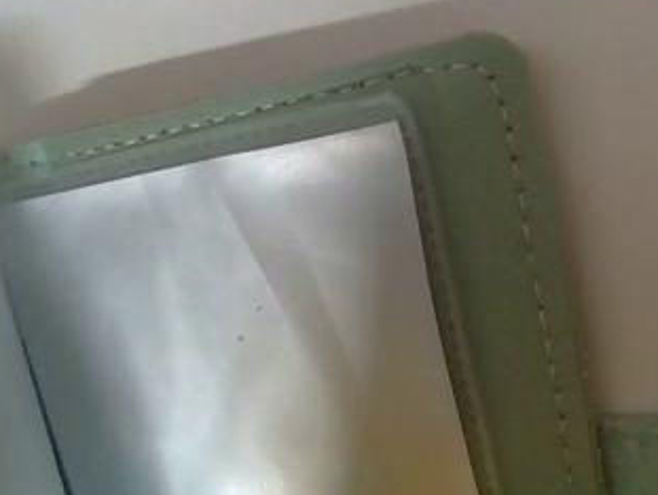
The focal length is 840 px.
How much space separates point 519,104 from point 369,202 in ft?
0.062

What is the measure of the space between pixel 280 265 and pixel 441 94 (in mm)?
27

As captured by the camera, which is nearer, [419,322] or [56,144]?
[419,322]

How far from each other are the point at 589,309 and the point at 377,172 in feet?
0.086

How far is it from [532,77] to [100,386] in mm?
68

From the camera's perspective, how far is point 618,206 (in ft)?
0.266

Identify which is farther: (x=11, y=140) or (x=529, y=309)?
(x=11, y=140)

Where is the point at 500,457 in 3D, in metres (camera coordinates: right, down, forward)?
(0.019, 0.023, 0.090)

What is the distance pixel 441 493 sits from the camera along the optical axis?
9.4cm

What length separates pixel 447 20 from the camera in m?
0.085

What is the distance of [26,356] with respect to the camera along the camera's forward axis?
0.381 feet

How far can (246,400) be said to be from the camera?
102 millimetres

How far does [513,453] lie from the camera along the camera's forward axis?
0.089 m

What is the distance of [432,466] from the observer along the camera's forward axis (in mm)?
94

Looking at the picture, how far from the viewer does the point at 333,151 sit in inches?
3.57

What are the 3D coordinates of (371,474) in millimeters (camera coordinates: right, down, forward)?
(5, 27, 97)

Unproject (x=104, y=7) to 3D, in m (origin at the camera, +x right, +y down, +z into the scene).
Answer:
(-0.027, -0.029, 0.104)

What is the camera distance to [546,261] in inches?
3.31

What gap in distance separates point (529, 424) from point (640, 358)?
0.013 metres

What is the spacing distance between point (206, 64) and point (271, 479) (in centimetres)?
5.1

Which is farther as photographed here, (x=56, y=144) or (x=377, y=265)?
(x=56, y=144)
